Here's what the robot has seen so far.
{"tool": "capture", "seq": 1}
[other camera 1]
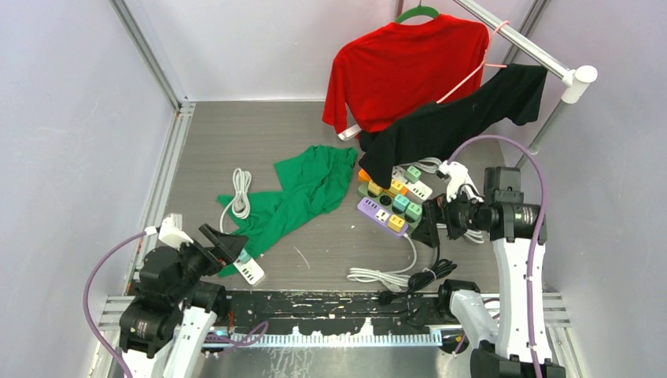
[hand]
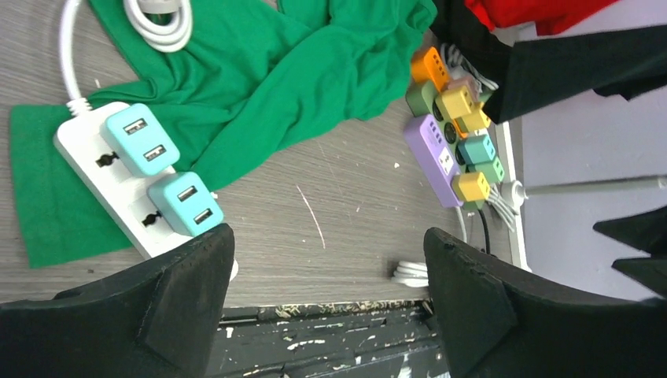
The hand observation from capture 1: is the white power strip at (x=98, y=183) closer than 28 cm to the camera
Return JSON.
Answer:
{"estimate": true}
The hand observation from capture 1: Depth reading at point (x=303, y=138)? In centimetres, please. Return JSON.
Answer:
{"estimate_cm": 37.1}
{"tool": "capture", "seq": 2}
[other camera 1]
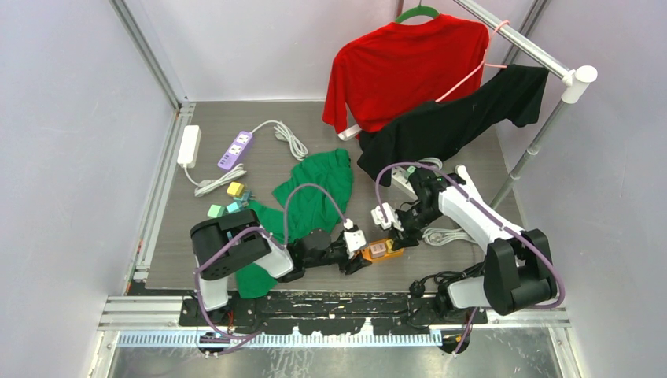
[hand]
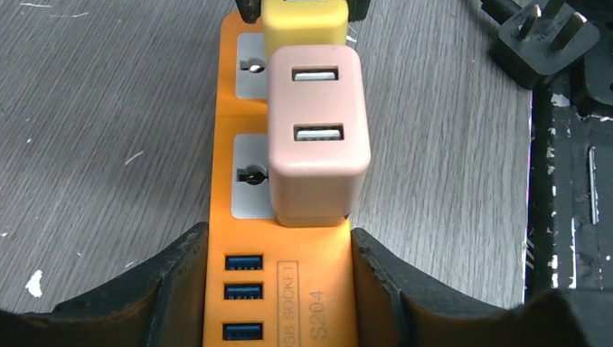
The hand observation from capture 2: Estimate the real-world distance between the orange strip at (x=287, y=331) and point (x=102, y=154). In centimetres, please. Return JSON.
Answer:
{"estimate_cm": 11.8}
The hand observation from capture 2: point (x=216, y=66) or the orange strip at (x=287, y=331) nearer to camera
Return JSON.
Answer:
{"estimate": "orange strip at (x=287, y=331)"}
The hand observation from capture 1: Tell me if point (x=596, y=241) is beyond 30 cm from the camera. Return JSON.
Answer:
{"estimate": true}
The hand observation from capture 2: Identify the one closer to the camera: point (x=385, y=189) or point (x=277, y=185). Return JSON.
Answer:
{"estimate": "point (x=277, y=185)"}
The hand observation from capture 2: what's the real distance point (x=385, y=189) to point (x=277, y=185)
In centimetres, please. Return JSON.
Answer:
{"estimate_cm": 8.5}
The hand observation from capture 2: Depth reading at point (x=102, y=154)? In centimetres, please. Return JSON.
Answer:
{"estimate_cm": 17.2}
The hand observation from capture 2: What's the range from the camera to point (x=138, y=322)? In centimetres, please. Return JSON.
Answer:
{"estimate_cm": 7.0}
